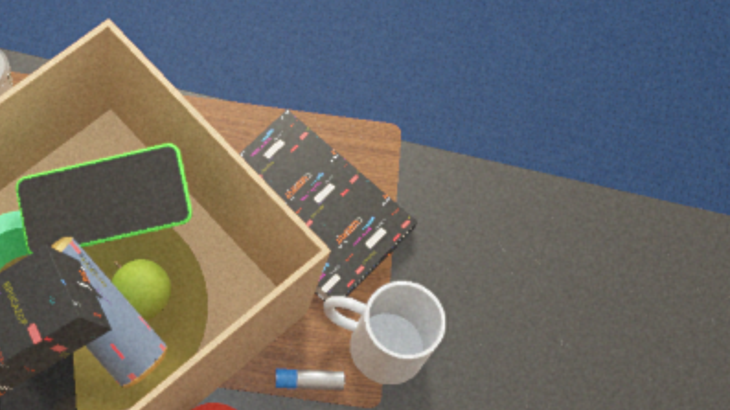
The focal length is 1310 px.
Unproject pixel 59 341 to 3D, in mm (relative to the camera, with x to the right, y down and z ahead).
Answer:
(-243, 109, 1031)

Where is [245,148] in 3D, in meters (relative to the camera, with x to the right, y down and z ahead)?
(-0.120, -0.058, 1.329)

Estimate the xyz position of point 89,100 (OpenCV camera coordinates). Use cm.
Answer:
(-27.3, -10.5, 128.5)

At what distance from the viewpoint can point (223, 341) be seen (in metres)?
1.096

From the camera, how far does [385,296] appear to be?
4.101 ft

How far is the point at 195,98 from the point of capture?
136.7 cm

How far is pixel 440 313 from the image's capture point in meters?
1.222

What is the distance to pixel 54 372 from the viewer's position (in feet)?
3.910

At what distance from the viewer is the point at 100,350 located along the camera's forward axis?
1.101 meters

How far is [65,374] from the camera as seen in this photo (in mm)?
1197

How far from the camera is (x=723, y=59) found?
2.400m

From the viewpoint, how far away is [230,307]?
1.280 meters
